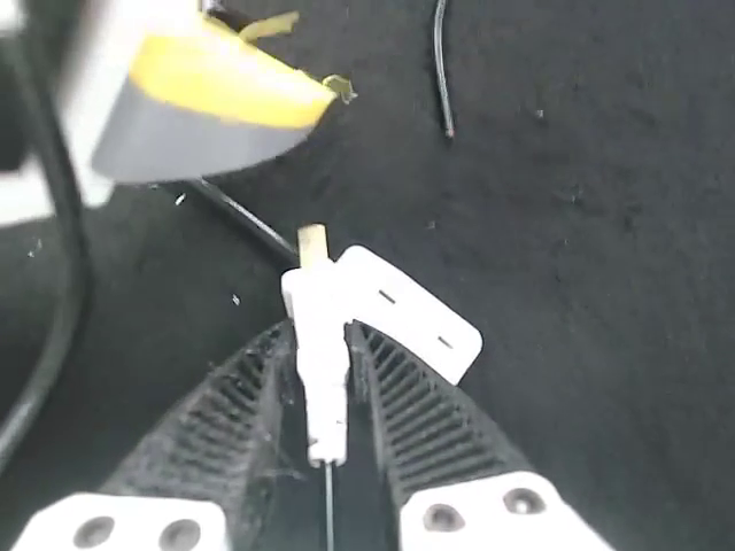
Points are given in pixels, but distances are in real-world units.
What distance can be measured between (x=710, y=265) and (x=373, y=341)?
13.5 centimetres

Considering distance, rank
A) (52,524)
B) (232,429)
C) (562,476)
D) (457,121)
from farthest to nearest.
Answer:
(457,121), (562,476), (232,429), (52,524)

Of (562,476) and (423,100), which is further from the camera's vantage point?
(423,100)

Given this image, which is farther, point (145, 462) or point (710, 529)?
point (710, 529)

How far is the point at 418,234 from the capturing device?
175 millimetres

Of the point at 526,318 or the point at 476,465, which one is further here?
the point at 526,318

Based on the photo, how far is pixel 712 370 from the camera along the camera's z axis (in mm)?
175

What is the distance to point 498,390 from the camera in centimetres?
16.8

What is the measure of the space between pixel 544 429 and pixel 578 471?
0.016 meters

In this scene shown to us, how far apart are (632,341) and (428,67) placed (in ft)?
0.386

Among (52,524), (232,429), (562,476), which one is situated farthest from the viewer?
(562,476)

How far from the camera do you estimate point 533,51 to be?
19.2 cm

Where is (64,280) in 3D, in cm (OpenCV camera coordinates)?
(-9.2, 0.4, 16.3)

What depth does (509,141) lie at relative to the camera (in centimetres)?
18.4

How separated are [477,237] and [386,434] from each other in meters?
0.099

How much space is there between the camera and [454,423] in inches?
3.69

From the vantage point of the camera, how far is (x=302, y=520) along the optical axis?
0.155 meters

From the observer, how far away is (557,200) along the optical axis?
0.596ft

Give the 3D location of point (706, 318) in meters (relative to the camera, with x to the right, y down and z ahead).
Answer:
(0.118, 0.017, 0.178)

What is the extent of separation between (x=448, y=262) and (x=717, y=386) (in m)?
0.099

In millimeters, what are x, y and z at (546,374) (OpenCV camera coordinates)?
(60, 35, 170)

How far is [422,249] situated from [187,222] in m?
0.077

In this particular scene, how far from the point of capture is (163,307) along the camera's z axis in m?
0.164
